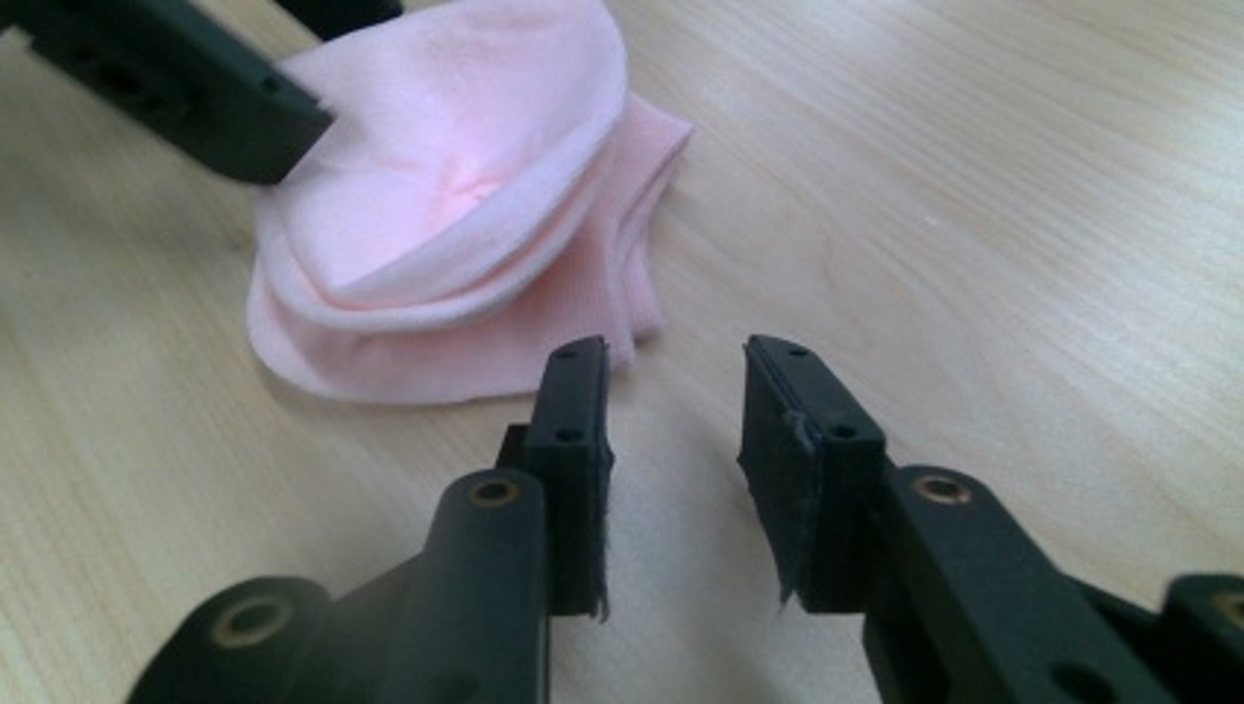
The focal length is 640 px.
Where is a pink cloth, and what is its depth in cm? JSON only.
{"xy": [514, 110], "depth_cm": 12.7}
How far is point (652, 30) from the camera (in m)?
0.194
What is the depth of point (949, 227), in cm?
15.6
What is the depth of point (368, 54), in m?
0.139
